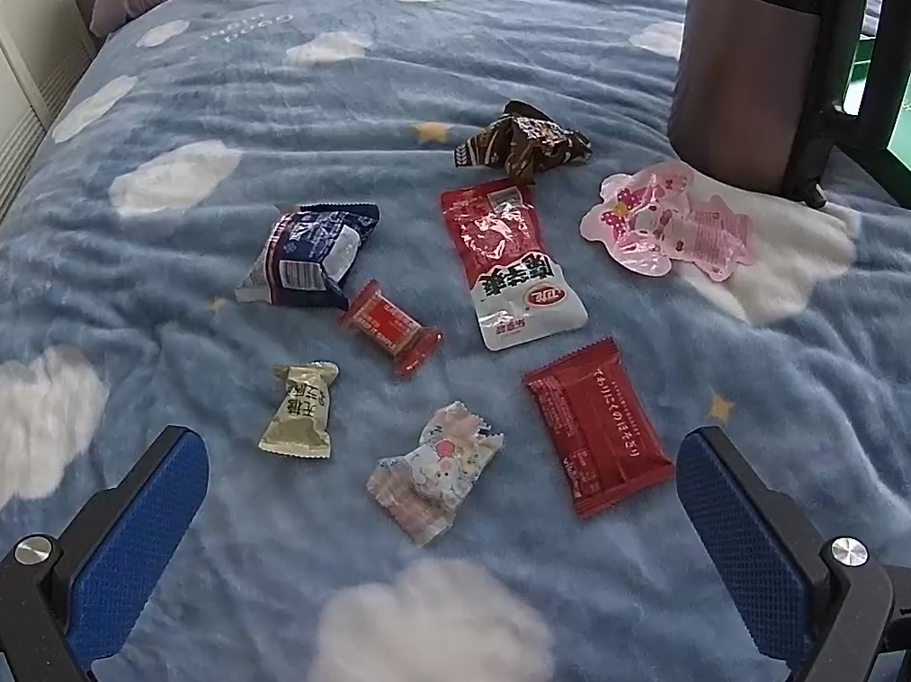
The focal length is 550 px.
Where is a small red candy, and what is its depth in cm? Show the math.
Location: (391, 326)
Opposite edges: (353, 299), (426, 359)
Span in the image = sqrt((426 - 353)**2 + (359 - 299)**2) = 94 px
True span ~ 6.0 cm
Depth = focal length * true span / span in the image = 550 * 6.0 / 94 = 35.1 cm
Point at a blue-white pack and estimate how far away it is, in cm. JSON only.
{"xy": [308, 255], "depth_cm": 34.5}
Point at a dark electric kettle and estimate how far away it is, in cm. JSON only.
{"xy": [785, 24], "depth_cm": 27.0}
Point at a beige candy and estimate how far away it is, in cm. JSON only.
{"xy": [299, 409], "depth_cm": 29.3}
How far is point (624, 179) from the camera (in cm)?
38.1
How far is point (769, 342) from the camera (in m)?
0.281
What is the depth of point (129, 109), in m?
0.645
